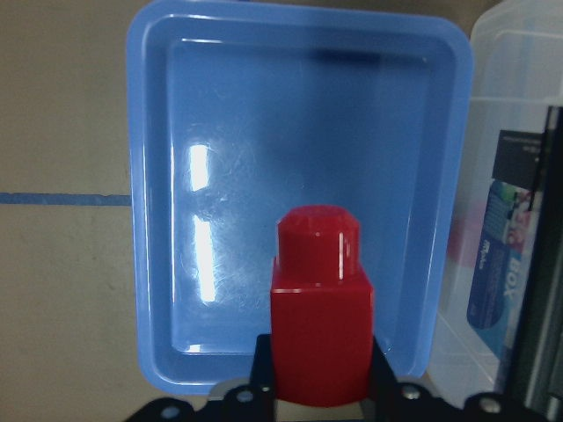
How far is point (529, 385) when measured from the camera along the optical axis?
0.677ft

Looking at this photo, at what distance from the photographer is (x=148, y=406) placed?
10.8 cm

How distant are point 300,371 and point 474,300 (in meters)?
0.228

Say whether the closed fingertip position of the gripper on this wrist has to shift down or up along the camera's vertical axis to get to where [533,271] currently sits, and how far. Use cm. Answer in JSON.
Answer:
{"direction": "up", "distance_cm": 2.8}

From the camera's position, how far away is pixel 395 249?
0.362 m

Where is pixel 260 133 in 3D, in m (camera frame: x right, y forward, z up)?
(-0.020, 0.329, 0.062)

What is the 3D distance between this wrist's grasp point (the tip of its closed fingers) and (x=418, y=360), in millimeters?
232

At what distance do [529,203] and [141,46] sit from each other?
0.878 ft

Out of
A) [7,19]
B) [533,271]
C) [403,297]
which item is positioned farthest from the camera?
[403,297]

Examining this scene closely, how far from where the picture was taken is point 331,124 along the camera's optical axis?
33.1cm

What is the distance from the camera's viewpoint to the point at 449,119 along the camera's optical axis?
0.315 metres

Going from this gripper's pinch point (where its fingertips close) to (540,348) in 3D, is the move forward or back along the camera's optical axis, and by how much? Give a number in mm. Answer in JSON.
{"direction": "forward", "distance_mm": 40}

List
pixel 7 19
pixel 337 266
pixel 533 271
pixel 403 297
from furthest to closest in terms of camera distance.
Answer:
pixel 403 297
pixel 7 19
pixel 533 271
pixel 337 266

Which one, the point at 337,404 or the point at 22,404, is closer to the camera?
the point at 337,404

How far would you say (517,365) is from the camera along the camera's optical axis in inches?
8.36

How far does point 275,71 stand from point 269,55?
0.041 feet

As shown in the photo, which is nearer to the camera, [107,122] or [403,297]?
[107,122]

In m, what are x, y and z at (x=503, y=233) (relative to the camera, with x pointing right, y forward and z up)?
(0.144, 0.268, -0.015)

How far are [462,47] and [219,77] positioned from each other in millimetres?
181

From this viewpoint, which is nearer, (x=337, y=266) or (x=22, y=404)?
(x=337, y=266)

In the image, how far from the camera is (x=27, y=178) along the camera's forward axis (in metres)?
0.322

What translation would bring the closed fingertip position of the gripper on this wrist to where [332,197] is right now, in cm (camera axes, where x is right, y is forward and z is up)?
(2.8, 18.6, 6.9)

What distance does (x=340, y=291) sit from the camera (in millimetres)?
130

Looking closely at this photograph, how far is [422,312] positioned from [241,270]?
0.160 meters

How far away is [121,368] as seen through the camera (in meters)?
0.375

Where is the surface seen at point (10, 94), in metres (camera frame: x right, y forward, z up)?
(-0.206, 0.304, 0.087)

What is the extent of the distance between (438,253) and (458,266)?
0.032 m
